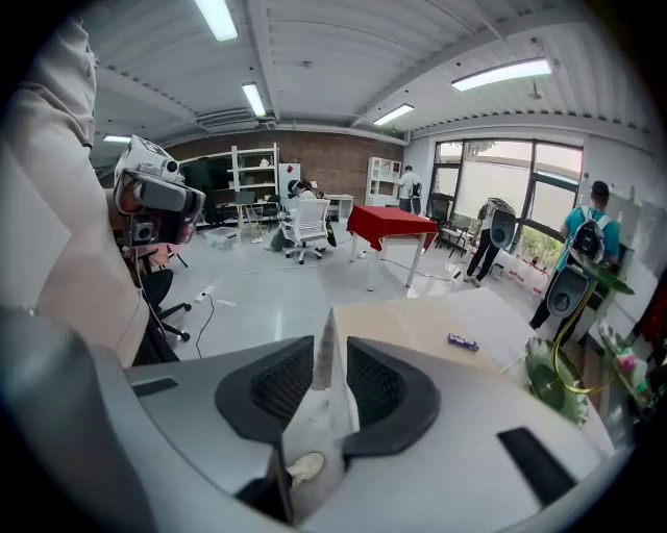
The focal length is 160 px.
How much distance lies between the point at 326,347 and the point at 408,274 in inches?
76.09

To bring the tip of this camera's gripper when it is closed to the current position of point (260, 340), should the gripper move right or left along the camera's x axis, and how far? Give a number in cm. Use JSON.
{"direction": "left", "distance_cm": 52.7}

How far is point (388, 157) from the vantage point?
14.005 ft

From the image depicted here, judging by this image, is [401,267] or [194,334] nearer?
[194,334]

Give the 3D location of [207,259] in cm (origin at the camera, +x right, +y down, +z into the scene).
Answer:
(-190.8, -4.5, 211.4)

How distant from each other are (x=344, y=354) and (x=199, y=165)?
4.741m

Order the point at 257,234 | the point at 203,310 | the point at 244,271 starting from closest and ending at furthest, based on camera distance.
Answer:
the point at 203,310 → the point at 244,271 → the point at 257,234

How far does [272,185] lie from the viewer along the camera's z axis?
357.3 centimetres

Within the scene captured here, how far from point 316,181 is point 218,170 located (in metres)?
2.593

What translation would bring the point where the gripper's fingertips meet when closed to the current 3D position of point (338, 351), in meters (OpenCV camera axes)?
(0.024, 0.127, 0.188)

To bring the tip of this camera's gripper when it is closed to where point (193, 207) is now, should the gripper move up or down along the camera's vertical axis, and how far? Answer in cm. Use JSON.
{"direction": "up", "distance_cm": 11.7}

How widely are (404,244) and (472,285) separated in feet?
4.699

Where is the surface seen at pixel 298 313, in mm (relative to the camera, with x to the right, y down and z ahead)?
(-280, 458, 1357)

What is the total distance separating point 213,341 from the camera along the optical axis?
0.989 meters

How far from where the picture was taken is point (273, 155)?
3.352m

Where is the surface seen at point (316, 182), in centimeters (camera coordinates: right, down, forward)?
(-38.5, -226.3, 417.5)

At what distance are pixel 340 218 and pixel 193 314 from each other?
13.205 ft

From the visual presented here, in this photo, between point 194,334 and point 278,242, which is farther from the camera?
point 278,242

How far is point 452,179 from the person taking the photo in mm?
3160

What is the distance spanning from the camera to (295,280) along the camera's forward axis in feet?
5.910

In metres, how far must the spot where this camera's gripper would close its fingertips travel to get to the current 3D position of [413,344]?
0.278

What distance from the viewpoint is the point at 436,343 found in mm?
281

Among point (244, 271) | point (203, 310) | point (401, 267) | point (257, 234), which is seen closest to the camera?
point (203, 310)

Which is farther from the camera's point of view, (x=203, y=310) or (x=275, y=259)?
(x=275, y=259)

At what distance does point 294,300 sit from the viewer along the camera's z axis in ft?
4.965

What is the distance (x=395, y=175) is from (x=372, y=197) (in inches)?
43.26

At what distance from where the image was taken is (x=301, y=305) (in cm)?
145.6
